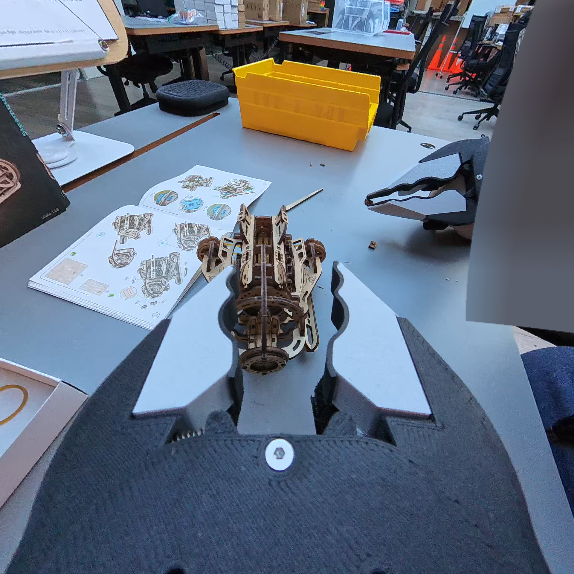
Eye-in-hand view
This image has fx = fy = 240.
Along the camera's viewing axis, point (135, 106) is 2373 mm out.
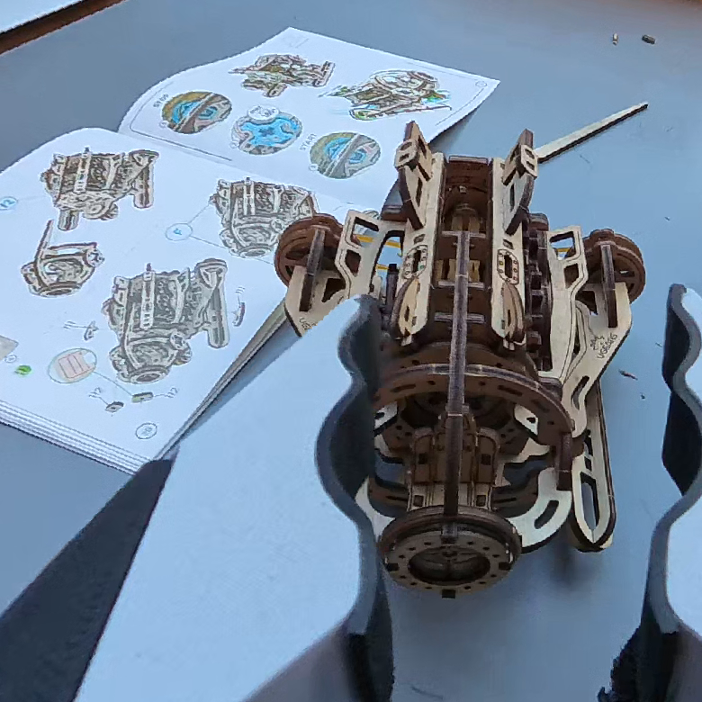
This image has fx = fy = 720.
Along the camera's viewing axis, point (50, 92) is 421 mm out.
